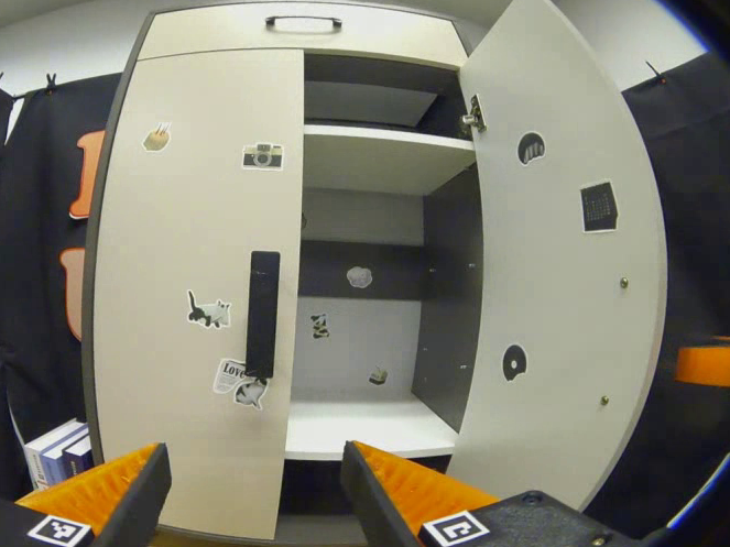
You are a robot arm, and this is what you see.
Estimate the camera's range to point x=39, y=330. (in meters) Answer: approx. 0.665 meters
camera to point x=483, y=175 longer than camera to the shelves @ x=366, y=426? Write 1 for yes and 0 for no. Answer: 0
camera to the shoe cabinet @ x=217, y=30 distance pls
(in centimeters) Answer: approx. 38.8 centimeters
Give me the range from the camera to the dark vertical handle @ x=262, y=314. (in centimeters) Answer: approx. 34.6 centimeters
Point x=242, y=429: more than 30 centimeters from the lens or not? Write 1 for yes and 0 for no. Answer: 1
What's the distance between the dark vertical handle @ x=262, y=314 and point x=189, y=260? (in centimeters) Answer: approx. 11.7 centimeters
